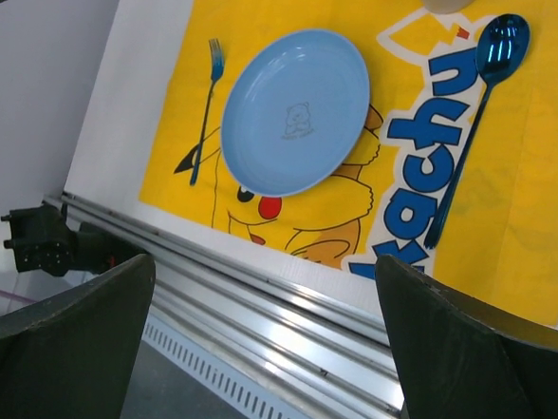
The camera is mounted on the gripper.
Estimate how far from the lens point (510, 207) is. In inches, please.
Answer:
It's about 11.9 in away.
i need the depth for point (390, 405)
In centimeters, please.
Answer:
About 33.1 cm from the camera.
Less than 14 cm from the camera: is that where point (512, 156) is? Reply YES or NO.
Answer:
NO
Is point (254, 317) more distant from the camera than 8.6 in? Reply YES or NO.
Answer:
YES
